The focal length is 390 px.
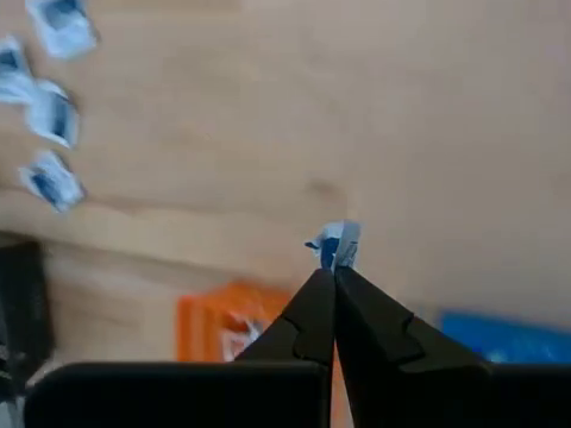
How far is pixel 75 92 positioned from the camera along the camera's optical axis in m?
0.321

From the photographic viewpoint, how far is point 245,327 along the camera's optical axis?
30.0cm

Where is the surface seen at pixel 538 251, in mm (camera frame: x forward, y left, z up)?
(226, -151, -22)

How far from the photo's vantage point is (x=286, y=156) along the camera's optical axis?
26.9 cm

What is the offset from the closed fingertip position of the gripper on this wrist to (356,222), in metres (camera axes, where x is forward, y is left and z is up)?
(0.154, -0.035, 0.013)

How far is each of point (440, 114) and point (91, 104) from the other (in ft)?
0.879

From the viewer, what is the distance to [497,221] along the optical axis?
230 millimetres

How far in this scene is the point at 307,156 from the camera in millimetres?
263

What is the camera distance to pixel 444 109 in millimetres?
225

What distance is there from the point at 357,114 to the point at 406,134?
0.108ft

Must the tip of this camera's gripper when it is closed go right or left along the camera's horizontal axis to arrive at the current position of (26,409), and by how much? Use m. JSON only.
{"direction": "left", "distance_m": 0.038}

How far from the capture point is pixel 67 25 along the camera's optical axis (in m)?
0.305

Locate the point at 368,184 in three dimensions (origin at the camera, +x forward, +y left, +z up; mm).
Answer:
(253, -54, 19)

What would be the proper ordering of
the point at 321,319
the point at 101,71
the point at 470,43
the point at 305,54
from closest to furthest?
the point at 321,319, the point at 470,43, the point at 305,54, the point at 101,71

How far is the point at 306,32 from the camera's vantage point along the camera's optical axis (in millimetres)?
242

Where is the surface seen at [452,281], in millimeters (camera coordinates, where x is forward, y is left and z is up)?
(249, -109, -44)

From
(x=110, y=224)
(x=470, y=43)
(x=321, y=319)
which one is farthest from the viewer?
(x=110, y=224)

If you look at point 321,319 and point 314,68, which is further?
point 314,68

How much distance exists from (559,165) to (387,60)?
0.375 ft

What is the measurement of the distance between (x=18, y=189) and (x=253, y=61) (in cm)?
27.6

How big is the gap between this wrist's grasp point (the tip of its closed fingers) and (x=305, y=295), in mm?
26

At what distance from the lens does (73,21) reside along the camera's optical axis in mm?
302

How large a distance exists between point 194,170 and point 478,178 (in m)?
0.198

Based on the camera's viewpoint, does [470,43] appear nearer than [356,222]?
Yes

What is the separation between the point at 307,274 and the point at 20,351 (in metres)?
0.300

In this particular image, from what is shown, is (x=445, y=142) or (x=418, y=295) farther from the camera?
(x=418, y=295)

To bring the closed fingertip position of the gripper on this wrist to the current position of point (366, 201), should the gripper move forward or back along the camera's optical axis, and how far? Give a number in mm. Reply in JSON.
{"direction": "forward", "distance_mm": 147}
